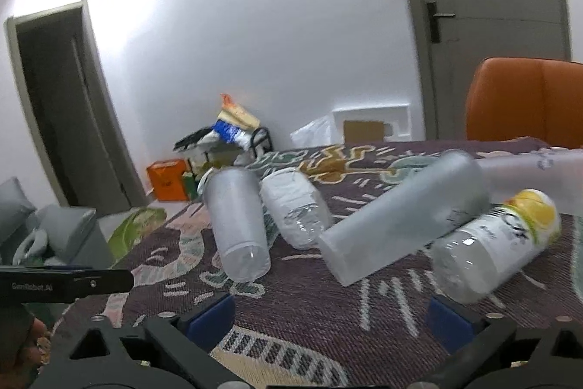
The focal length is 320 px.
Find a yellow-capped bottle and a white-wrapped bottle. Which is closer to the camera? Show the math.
Yellow-capped bottle: at (493, 245), depth ≈ 23.2 cm
White-wrapped bottle: at (294, 208), depth ≈ 34.4 cm
Depths: 23.2 < 34.4
Answer: yellow-capped bottle
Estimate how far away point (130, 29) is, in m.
1.870
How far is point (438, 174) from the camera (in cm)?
32.3
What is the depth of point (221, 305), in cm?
11.6
